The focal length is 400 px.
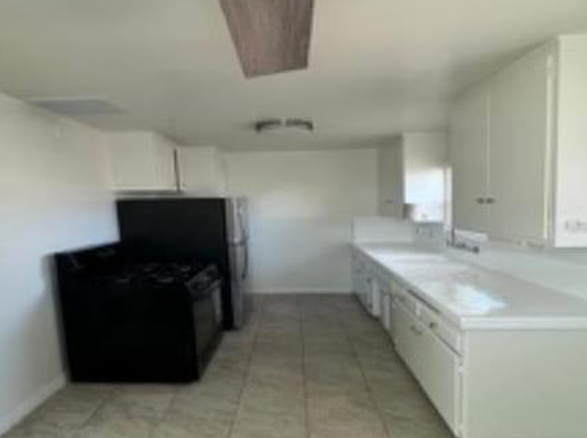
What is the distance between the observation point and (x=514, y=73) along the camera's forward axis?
7.67 feet

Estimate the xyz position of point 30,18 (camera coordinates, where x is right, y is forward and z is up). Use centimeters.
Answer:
(-103, 146, 78)

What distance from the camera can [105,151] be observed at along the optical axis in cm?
382

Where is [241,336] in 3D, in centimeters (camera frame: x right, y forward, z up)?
(-55, 410, -122)

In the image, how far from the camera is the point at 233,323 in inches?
168

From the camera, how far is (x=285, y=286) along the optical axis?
18.9ft

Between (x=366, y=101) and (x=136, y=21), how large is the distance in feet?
6.11

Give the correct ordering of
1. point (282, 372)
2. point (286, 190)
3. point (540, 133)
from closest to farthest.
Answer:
point (540, 133)
point (282, 372)
point (286, 190)

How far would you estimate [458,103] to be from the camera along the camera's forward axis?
9.92 feet

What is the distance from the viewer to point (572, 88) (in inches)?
81.1

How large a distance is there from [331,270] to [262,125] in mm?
2845

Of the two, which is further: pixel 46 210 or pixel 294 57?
pixel 46 210

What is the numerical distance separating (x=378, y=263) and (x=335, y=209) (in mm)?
1741

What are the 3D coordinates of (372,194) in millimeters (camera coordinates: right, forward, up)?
(1063, 5722, 338)

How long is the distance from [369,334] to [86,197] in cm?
307

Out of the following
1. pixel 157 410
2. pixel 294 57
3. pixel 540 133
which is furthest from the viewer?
pixel 157 410

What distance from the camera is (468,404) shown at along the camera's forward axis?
7.41 feet

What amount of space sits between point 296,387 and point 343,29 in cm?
247

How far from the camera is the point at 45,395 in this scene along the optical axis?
2.78m

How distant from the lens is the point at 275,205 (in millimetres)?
5697

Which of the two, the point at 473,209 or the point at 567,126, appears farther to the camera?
the point at 473,209

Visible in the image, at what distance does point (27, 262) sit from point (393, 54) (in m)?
2.73
